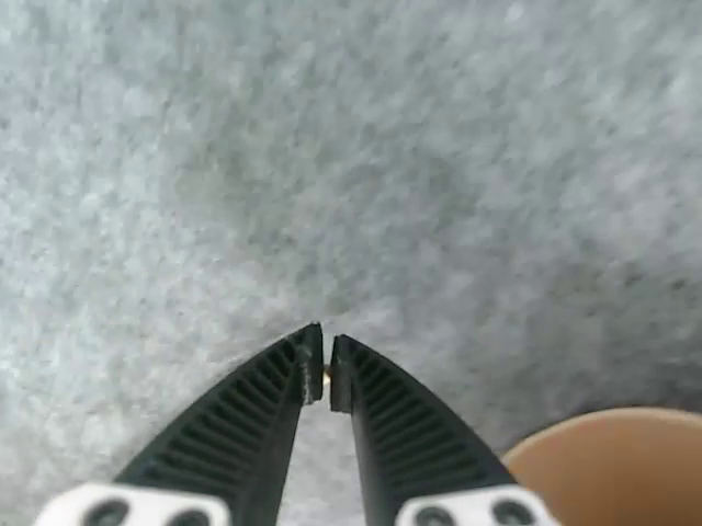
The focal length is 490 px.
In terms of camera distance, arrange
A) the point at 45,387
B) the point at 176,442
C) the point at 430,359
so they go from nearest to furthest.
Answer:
the point at 176,442, the point at 430,359, the point at 45,387

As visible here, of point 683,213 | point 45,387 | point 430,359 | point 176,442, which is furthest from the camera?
point 45,387

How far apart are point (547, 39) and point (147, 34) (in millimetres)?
96

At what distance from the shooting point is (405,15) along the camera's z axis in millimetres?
112

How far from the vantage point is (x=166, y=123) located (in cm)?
13.0

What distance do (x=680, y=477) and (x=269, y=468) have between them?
107mm

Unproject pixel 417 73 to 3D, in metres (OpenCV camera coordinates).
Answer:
(0.013, -0.044, 0.115)

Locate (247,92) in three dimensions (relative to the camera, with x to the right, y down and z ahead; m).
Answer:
(-0.028, -0.043, 0.124)

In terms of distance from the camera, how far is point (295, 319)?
5.47 inches

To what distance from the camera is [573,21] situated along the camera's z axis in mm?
106

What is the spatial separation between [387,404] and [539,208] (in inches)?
2.30

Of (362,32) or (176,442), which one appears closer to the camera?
(176,442)

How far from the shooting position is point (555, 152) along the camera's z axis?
114 mm

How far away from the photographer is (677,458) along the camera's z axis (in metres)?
0.126

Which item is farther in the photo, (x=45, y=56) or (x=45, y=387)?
(x=45, y=387)

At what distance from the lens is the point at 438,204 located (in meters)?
0.122

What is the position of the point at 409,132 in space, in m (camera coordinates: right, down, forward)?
(0.012, -0.032, 0.119)

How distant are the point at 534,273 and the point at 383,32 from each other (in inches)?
2.66

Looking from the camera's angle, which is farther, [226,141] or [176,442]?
[226,141]

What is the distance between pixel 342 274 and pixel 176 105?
61mm

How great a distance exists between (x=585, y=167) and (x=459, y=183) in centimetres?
2.8

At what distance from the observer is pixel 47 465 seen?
0.174 m

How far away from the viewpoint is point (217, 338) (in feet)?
0.478
